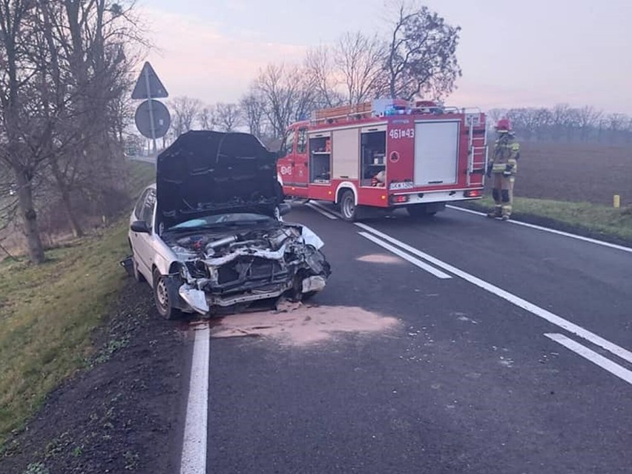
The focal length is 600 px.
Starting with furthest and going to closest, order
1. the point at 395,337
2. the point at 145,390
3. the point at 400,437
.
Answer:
the point at 395,337 → the point at 145,390 → the point at 400,437

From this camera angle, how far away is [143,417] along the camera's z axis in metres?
4.29

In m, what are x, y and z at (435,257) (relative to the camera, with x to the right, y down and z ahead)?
(1.95, 0.34, 9.81)

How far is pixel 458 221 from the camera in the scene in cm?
1400

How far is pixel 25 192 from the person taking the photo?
54.2 ft

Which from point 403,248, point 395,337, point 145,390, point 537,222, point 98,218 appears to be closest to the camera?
point 145,390

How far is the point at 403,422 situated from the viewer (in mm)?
4133

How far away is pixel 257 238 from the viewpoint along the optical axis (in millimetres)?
7188

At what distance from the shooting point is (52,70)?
16.6 metres

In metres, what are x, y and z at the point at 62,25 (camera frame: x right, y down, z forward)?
(-8.13, -6.78, 19.30)

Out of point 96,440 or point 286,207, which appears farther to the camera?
point 286,207

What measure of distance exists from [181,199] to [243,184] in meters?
0.87

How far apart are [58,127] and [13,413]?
1227 cm

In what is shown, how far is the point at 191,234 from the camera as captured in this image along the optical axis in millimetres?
7301

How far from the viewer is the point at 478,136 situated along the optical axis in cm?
1379

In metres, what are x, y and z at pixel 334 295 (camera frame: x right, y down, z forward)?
(0.24, 0.74, 7.62)

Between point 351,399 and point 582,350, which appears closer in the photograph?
point 351,399

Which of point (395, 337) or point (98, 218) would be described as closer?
point (395, 337)

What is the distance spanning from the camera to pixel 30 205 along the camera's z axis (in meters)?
16.8

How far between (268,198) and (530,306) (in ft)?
11.6

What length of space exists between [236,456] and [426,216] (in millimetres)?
11772

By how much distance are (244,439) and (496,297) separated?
14.0 ft

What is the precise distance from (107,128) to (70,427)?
19.2m
